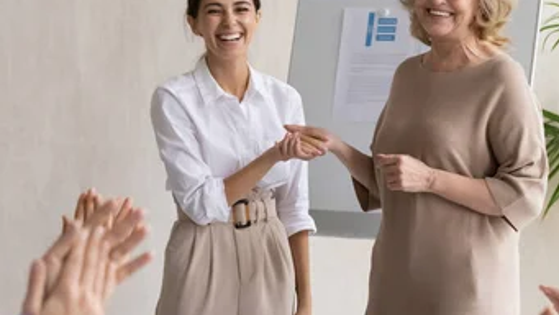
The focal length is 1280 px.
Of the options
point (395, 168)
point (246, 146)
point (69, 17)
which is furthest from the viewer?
point (69, 17)

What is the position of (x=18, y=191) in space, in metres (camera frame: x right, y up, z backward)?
(-1.13, -0.15, -5.67)

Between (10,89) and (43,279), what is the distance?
12.9 feet

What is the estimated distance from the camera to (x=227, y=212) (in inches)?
152

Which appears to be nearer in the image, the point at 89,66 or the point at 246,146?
the point at 246,146

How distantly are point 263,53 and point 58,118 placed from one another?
0.94 m

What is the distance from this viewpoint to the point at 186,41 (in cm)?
567

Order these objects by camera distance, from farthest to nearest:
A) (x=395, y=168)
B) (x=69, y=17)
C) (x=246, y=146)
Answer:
(x=69, y=17)
(x=246, y=146)
(x=395, y=168)

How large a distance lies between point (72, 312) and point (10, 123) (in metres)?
3.95

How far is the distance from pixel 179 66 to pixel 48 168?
0.72m

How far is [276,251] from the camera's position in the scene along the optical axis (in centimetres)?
394

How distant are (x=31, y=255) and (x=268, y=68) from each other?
4.32ft

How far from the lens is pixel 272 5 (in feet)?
18.6

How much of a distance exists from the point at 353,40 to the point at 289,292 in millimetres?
1043

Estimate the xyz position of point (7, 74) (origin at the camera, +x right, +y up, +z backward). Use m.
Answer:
(-1.18, 0.36, -5.66)

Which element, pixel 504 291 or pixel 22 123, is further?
pixel 22 123

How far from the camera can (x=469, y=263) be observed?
343 centimetres

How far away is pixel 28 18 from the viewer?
18.5ft

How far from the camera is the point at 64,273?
73.1 inches

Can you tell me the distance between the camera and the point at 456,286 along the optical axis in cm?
342

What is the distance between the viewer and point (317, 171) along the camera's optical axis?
450 centimetres

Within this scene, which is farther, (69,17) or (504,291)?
(69,17)

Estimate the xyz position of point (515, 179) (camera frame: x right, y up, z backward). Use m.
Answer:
(0.63, -0.06, -3.42)
